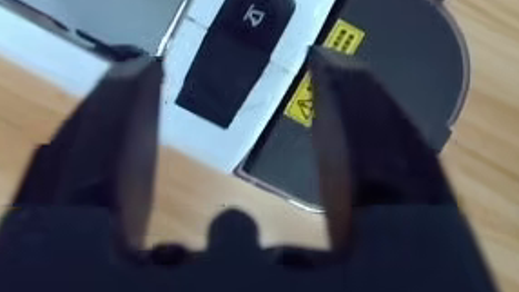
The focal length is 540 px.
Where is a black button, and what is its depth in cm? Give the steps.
Location: (238, 49)
Edges: (205, 35), (265, 65)
Size in the image = √((265 − 205)² + (65 − 35)²) = 67 px
Actual size ≈ 2.1 cm
Depth = focal length × actual size / size in the image = 540 × 2.1 / 67 = 16.9 cm
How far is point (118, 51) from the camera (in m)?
0.171
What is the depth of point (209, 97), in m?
0.170
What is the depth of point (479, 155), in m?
0.391
